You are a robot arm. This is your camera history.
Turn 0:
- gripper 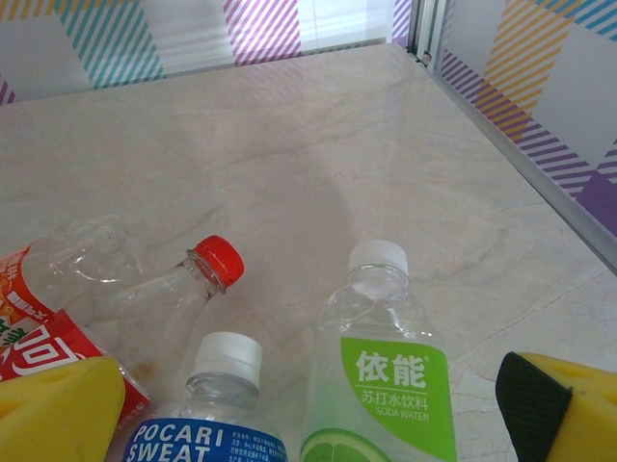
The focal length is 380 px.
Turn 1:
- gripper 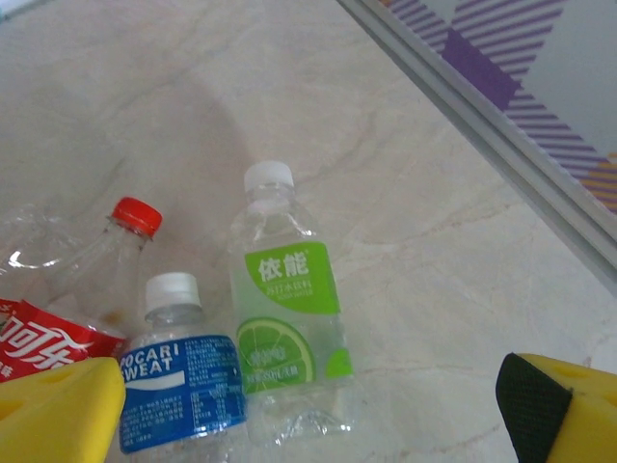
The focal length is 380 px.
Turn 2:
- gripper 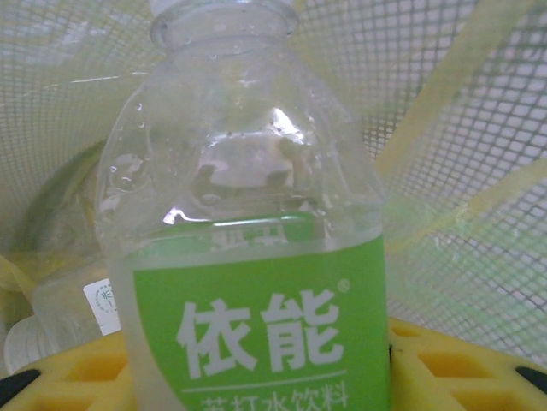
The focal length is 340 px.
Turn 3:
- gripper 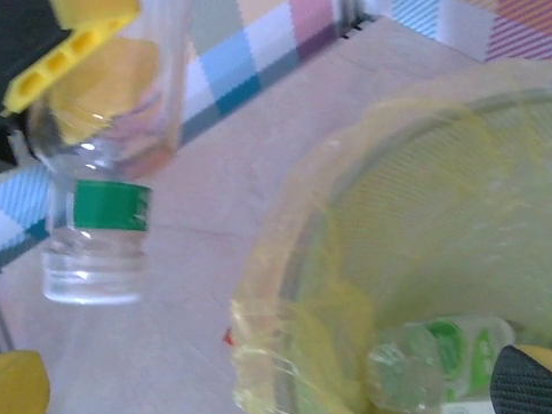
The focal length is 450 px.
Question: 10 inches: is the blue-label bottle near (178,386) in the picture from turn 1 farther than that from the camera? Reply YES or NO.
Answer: NO

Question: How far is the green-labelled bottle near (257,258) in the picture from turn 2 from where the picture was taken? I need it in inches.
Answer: 2.1 inches

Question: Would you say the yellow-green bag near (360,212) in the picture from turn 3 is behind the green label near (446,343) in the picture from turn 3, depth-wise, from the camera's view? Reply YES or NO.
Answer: NO

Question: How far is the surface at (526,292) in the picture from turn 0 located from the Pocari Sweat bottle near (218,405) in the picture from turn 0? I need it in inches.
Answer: 7.5 inches

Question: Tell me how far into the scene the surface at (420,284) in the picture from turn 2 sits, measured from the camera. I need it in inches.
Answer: 5.6 inches

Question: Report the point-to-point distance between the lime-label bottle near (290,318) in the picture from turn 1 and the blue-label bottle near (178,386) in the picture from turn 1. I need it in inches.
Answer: 2.4 inches

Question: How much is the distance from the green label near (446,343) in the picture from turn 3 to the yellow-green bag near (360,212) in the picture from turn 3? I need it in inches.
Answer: 6.3 inches

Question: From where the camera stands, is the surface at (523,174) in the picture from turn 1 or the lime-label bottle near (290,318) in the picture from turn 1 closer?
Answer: The lime-label bottle near (290,318) in the picture from turn 1

